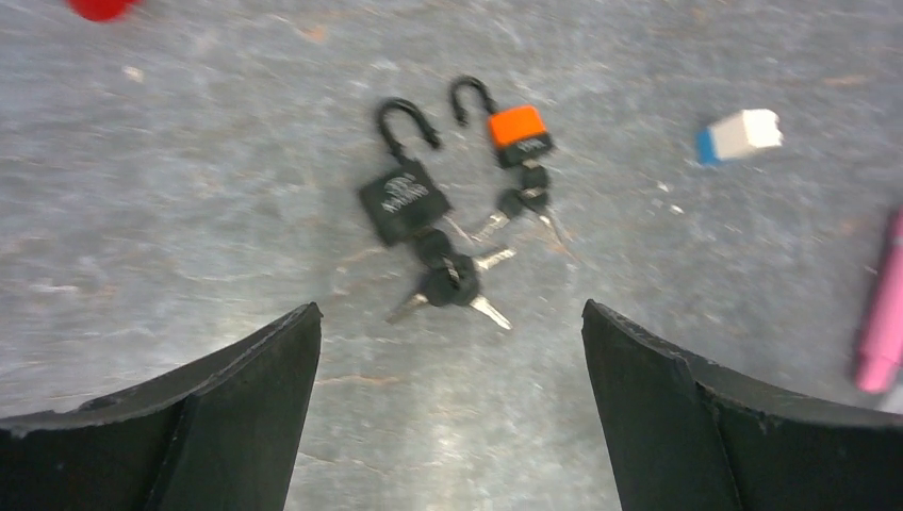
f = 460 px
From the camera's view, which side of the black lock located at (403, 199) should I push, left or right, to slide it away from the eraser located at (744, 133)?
Right.

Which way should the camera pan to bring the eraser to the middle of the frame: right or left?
Right.

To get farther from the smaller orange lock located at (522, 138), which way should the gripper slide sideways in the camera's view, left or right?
Left.

